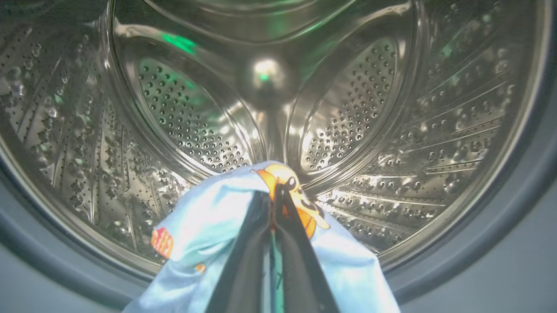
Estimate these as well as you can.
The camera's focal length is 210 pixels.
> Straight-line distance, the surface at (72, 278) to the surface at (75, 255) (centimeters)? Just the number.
1.6
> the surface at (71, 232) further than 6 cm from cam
Yep.
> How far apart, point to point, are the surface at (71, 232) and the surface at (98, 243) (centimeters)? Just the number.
2.1
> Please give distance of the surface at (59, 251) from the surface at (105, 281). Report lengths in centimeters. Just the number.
3.7
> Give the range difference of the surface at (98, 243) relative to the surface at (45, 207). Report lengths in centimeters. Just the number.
2.5
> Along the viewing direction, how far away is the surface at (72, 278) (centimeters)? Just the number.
13.4
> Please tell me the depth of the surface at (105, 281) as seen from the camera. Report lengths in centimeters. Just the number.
14.9
